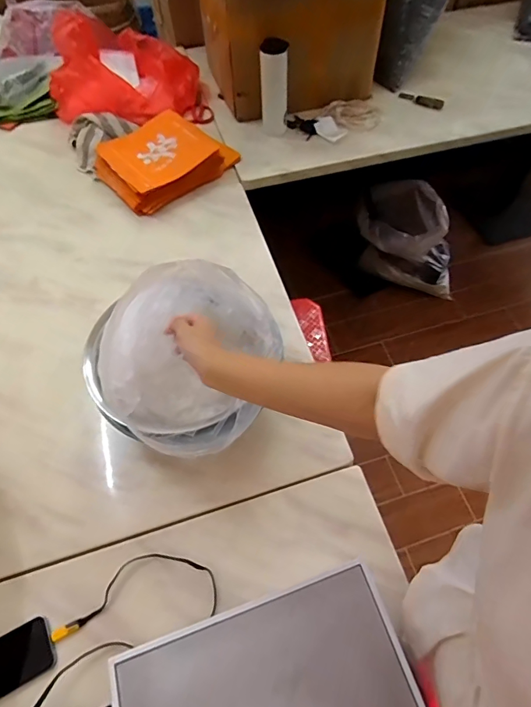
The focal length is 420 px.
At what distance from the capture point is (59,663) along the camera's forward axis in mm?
577

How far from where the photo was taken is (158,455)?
2.337 ft

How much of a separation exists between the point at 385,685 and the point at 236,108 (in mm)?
1365

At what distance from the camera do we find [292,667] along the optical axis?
0.46m

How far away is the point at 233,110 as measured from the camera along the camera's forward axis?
127.4cm

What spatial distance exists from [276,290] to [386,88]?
90.4 centimetres

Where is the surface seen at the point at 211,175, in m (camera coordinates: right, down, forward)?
(-0.136, -0.454, 1.088)

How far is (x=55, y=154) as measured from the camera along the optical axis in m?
1.19

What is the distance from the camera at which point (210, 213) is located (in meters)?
1.05

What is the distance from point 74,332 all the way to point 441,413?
753 mm

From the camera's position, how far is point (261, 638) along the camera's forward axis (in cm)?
47.3

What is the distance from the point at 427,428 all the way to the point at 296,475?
1.380ft

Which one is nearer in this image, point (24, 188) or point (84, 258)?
point (84, 258)

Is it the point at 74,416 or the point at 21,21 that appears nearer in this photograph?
the point at 74,416

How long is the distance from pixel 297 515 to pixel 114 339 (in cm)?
39.2

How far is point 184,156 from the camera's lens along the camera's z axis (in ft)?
3.51

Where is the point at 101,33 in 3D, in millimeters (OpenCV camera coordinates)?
(-469, -924, 1259)

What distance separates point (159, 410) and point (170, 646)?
1.010 ft

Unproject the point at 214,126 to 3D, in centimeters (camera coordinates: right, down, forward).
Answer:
(-14.5, -66.2, 124.6)

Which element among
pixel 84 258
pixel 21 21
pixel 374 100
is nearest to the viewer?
pixel 84 258

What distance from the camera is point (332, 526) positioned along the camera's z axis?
66.1cm

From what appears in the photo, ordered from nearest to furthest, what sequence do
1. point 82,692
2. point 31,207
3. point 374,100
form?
point 82,692 → point 31,207 → point 374,100

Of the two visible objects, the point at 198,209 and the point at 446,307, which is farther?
the point at 446,307
